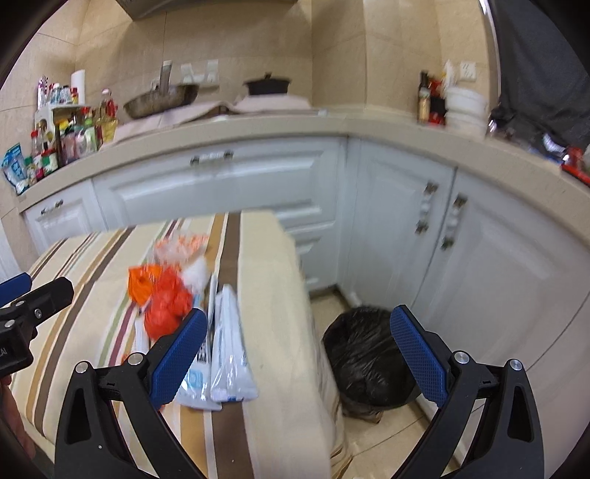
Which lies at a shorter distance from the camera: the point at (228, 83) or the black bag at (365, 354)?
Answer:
The black bag at (365, 354).
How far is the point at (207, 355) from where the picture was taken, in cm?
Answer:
Approximately 19.3 cm.
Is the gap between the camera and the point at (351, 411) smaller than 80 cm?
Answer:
Yes.
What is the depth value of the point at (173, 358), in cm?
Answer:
Approximately 7.2 cm.
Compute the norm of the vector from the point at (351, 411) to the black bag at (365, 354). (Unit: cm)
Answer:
Approximately 15.5 cm.
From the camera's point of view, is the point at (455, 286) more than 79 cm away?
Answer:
No.
